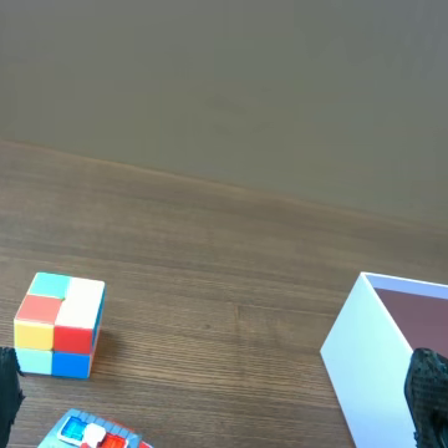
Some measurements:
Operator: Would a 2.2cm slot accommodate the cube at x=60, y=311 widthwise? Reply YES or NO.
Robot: NO
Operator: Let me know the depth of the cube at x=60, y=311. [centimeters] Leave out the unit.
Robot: 26.2
